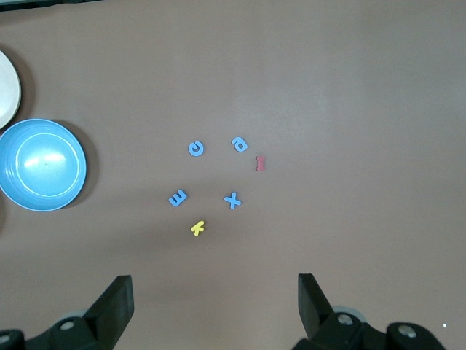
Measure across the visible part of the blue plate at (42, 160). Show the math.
True span ≈ 19.6 cm
Edges: (43, 119), (43, 211)
Span in pixels = 211 − 119 = 92 px
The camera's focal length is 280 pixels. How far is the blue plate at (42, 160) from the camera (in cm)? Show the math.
Depth = focal length × true span / span in pixels = 280 × 19.6 / 92 = 59.7 cm
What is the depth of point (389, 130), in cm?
61.0
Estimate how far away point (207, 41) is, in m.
0.593
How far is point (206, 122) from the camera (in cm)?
61.0
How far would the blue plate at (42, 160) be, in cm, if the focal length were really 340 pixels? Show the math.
Depth = focal length × true span / span in pixels = 340 × 19.6 / 92 = 72.4 cm
